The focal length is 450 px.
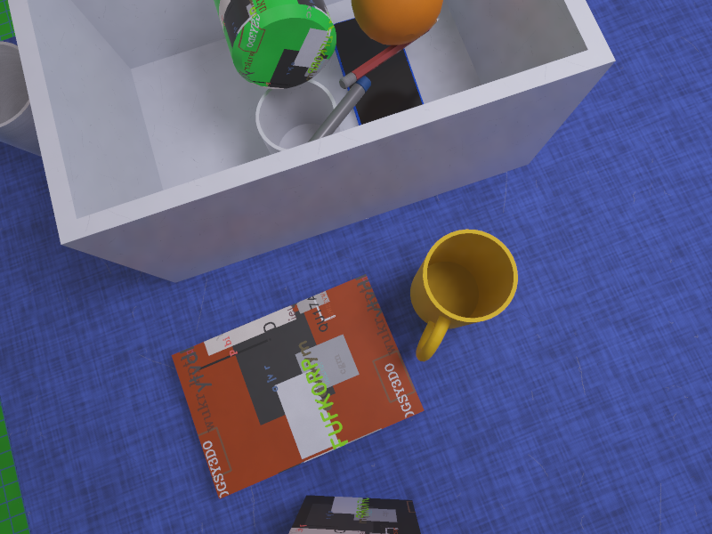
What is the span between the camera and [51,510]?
42.2cm

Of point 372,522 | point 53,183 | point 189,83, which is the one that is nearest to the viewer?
point 53,183

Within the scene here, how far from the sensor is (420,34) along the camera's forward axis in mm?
378

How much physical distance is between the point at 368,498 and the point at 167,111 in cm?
44.2

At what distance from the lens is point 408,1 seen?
0.343 m

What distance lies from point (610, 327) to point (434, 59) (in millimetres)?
328

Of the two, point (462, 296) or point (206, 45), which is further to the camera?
point (206, 45)

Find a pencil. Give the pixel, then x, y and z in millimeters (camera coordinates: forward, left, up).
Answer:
(373, 63), at (383, -15, 173)

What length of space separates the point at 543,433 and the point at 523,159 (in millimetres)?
261

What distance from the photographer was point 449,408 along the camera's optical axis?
1.393 feet

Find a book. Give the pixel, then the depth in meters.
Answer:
(295, 385), 0.409 meters

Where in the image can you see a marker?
[343, 109]

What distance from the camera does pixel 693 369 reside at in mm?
423

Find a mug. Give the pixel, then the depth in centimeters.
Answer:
[461, 285], 44.1 centimeters

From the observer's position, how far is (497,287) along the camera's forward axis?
14.71 inches

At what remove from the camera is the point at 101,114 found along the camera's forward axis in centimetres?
38.2

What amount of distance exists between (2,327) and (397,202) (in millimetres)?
416

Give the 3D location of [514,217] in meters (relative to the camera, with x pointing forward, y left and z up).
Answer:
(0.455, -0.160, 0.050)

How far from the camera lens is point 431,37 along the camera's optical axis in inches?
19.34

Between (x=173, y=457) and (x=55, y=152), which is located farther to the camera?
(x=173, y=457)

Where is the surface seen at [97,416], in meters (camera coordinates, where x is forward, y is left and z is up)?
(0.436, 0.249, -0.144)
